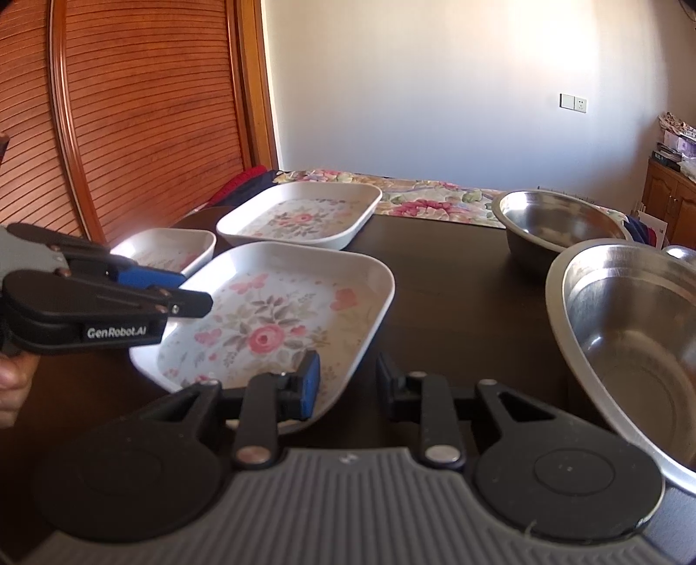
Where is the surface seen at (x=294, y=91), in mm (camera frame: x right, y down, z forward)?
(-374, -1312, 1866)

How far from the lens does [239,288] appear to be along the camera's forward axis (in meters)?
0.23

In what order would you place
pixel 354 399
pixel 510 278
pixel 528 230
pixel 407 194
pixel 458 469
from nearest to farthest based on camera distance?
1. pixel 458 469
2. pixel 354 399
3. pixel 510 278
4. pixel 528 230
5. pixel 407 194

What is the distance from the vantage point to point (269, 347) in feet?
0.60

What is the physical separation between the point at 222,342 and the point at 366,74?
199.7cm

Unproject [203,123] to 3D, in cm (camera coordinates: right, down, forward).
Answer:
(-49.4, -54.8, 90.6)

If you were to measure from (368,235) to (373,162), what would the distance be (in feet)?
6.10

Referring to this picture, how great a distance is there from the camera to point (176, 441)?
0.187 ft

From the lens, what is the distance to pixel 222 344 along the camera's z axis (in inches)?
7.34

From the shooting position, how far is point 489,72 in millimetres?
1407

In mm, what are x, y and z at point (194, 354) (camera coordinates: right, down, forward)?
(-96, 43, 180)

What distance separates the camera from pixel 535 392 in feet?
0.47

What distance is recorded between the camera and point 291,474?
0.05 meters

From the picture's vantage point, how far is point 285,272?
0.24 metres

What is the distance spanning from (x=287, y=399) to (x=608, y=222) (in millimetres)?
282

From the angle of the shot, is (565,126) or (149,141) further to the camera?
(565,126)

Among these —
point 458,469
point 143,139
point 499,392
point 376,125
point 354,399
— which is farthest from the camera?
point 376,125

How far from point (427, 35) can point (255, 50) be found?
1097 millimetres

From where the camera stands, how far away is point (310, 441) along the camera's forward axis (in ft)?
0.43

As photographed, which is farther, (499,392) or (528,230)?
(528,230)

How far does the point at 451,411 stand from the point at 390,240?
226 mm

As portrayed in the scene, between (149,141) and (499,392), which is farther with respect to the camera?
(149,141)

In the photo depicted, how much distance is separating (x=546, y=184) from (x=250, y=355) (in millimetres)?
2035
